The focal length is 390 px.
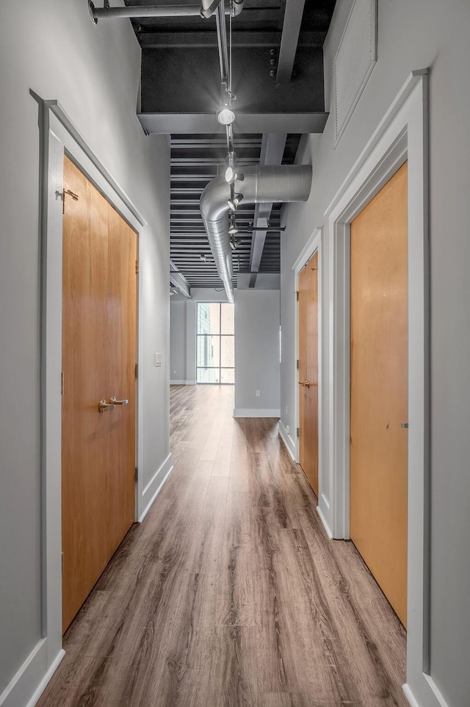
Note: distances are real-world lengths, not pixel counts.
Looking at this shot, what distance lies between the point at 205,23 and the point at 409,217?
2.10 m

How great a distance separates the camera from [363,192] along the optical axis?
1962mm

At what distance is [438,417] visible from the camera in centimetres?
118

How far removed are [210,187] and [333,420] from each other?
2.28m

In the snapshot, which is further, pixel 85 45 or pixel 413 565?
pixel 85 45

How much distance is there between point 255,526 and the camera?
2.66 m

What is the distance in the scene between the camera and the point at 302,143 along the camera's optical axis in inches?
142

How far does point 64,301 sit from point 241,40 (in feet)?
7.08

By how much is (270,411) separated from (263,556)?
5103 mm

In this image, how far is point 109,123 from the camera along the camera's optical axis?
6.79 feet

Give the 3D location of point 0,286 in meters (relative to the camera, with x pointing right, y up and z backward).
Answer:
(-0.70, 0.20, -1.16)

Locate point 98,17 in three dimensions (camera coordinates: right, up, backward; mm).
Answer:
(-607, 1496, -1720)

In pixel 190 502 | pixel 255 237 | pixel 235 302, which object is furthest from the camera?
pixel 235 302

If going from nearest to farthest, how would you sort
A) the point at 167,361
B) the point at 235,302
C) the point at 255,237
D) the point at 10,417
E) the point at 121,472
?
the point at 10,417, the point at 121,472, the point at 167,361, the point at 255,237, the point at 235,302

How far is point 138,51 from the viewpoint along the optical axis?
8.43ft

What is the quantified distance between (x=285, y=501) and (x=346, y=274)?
186 cm

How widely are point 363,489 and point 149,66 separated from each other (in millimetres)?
3039

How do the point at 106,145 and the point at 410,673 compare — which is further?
the point at 106,145

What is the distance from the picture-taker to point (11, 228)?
121 centimetres

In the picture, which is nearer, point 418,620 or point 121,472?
point 418,620

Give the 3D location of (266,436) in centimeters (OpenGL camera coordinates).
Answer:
(46, -121, -565)

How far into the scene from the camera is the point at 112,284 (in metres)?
2.20

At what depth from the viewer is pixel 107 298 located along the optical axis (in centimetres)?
212
